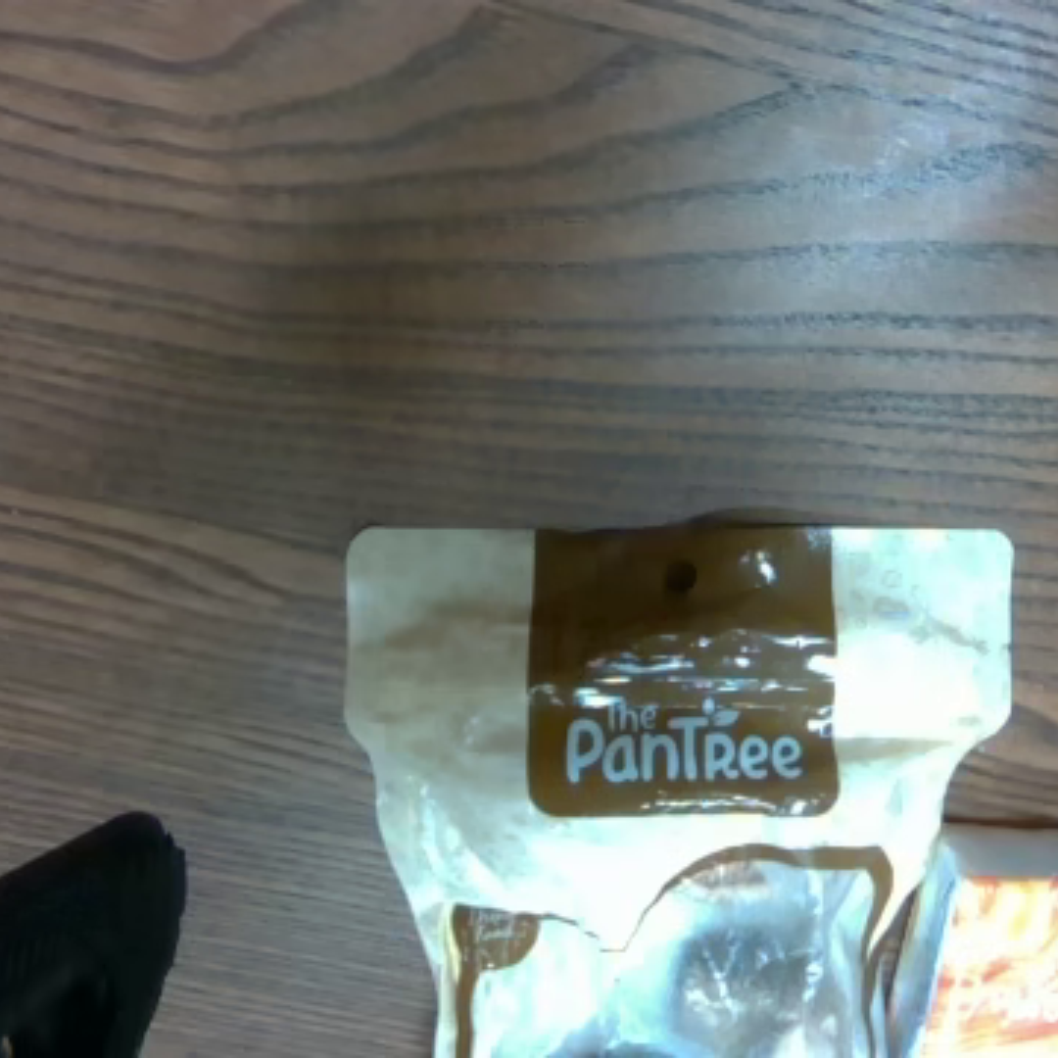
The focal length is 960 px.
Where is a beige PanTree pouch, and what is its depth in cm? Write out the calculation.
Location: (671, 709)
Opposite edges: (377, 792), (944, 792)
Size in the image = 944 − 377 = 567 px
Real size ≈ 13.4 cm
Distance from the camera = focal length × real size / size in the image = 960 × 13.4 / 567 = 22.7 cm
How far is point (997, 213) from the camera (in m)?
0.202
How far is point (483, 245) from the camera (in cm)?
20.3
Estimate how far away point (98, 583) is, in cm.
22.6
